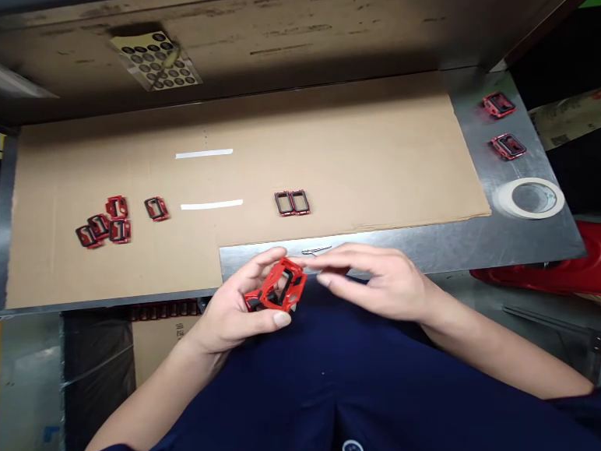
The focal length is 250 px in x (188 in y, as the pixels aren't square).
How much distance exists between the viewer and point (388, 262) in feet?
0.73

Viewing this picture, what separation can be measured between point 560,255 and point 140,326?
3.817ft

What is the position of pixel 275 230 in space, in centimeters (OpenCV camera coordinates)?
(-5.2, 1.1, 50.6)

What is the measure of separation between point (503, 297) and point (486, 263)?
1076 mm

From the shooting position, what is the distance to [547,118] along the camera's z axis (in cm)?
109.3

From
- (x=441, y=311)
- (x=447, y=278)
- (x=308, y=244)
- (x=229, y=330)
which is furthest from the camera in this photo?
(x=447, y=278)

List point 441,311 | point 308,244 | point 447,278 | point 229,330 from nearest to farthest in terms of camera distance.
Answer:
point 229,330, point 441,311, point 308,244, point 447,278

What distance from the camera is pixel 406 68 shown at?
1.671 feet

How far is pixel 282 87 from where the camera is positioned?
521 mm

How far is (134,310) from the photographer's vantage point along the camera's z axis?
2.793ft

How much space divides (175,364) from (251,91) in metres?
0.64

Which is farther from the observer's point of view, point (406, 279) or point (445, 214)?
point (445, 214)

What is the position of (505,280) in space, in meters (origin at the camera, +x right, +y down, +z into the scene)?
(0.932, 0.328, 1.202)

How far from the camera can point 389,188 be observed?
50.9cm

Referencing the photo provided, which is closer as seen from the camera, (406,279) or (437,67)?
(406,279)

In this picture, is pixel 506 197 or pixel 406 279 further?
pixel 506 197

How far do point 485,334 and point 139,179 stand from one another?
654 mm

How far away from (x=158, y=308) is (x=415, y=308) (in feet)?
2.98

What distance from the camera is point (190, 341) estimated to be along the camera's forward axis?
24.2cm

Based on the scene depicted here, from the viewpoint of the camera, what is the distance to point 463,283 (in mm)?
1334

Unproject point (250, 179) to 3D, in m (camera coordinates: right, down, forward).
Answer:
(-0.108, -0.132, 0.516)

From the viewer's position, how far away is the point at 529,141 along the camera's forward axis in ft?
1.69

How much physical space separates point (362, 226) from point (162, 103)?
568mm
